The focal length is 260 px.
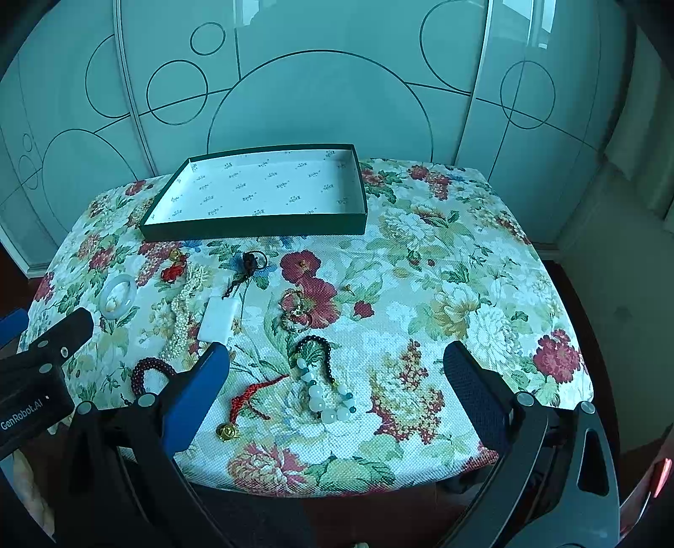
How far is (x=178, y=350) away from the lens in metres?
0.223

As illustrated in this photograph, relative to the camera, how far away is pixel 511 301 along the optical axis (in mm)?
278

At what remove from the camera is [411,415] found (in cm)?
19.9

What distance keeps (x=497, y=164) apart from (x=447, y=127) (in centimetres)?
21.4

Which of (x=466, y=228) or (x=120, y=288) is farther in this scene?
(x=466, y=228)

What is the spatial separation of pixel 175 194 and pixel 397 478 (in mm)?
520

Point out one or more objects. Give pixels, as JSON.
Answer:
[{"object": "white-and-teal bead bracelet", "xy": [327, 401]}]

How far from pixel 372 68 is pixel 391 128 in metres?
0.137

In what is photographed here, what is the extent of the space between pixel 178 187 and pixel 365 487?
0.522 metres

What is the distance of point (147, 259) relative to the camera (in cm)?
30.1

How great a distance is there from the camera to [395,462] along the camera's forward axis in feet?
0.561

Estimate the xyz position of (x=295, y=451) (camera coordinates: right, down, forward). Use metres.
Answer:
(-0.035, 0.149, 0.177)

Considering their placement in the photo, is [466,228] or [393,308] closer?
[393,308]

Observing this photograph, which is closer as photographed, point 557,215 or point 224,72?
point 224,72

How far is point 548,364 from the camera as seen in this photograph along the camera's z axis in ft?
0.724

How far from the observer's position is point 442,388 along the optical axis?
214mm

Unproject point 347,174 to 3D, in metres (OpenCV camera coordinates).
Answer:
(0.017, -0.169, 0.428)

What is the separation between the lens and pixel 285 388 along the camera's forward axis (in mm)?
213
